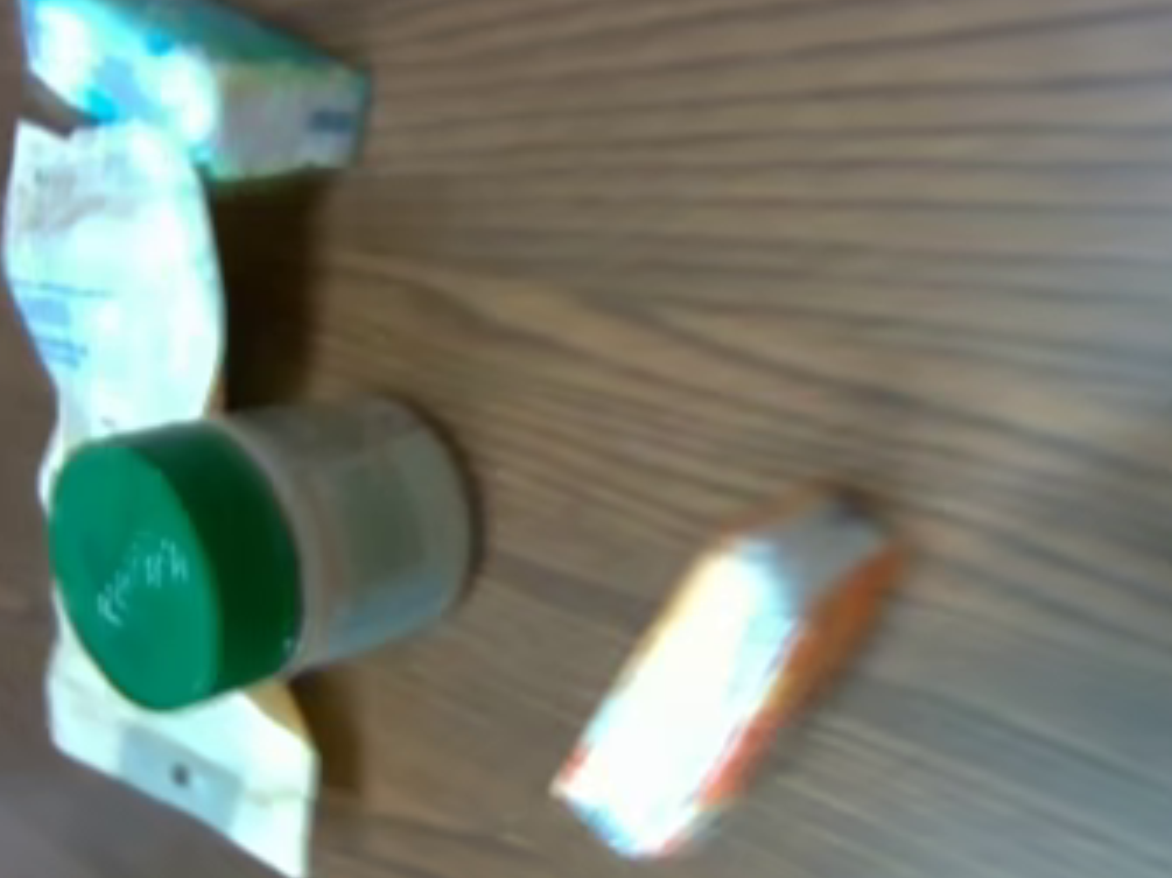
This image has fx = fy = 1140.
Which one is more distant from the lens: the round green-lidded plastic jar or the tan crinkled pouch?

The tan crinkled pouch

What gripper opening do I need for the round green-lidded plastic jar? No need to be exact.

0.06 m

Need depth of the green lid from the camera. No need to be exact.

0.25 m

